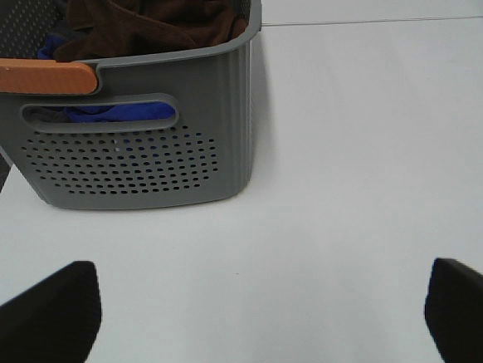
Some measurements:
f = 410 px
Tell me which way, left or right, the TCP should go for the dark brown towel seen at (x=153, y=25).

left

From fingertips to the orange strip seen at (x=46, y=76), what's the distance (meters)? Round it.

approx. 0.25 m

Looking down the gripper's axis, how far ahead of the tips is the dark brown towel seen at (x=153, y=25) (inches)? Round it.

approx. 14 in

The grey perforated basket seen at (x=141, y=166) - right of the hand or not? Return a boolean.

false

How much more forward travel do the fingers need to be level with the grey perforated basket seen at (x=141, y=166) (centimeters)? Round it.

approx. 26 cm

